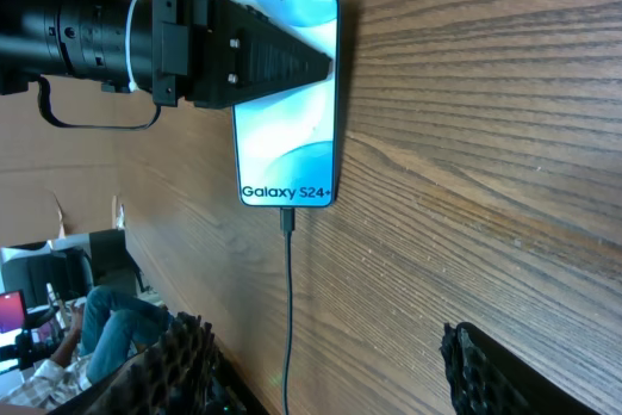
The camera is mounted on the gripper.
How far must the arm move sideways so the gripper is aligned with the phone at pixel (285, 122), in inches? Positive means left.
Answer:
1.5
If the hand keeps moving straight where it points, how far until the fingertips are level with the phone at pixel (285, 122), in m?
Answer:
0.202
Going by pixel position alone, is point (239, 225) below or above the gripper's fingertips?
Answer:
above
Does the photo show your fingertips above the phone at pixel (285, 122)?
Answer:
no
